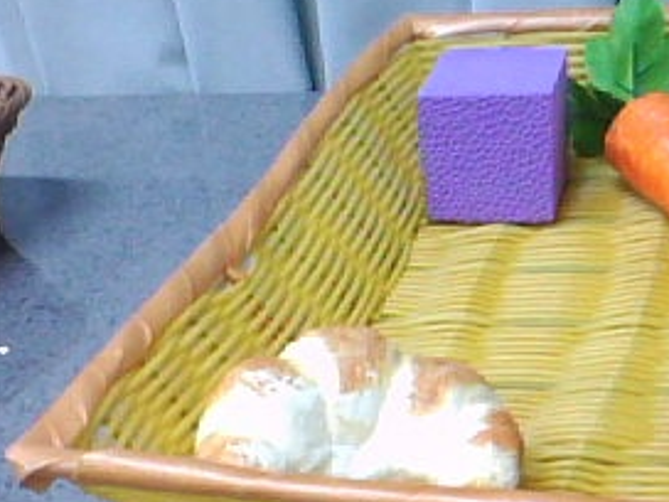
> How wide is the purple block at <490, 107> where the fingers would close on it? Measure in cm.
6.2 centimetres.
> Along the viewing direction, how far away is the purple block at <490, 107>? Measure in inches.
20.3 inches.
